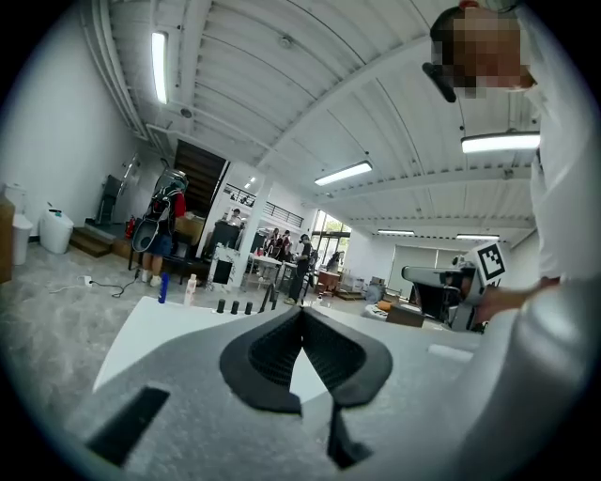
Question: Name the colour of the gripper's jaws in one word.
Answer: Black

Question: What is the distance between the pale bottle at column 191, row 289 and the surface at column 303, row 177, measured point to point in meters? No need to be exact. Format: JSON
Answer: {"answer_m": 3.3}

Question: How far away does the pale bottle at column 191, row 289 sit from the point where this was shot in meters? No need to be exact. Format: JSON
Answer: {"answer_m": 0.7}

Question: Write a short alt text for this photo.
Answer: Fisheye view past a black gripper into a large white workshop with several people.

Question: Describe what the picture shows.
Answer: A wide-angle camera looks over black gripper jaws at a white table with small bottles on it, with a person in white close by on the right and more people standing around a bright room with a ribbed ceiling.

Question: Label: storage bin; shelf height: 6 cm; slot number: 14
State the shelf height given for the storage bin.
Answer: The shelf height for the storage bin is 6 cm.

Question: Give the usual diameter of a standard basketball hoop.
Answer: About 46 cm (18 inches)

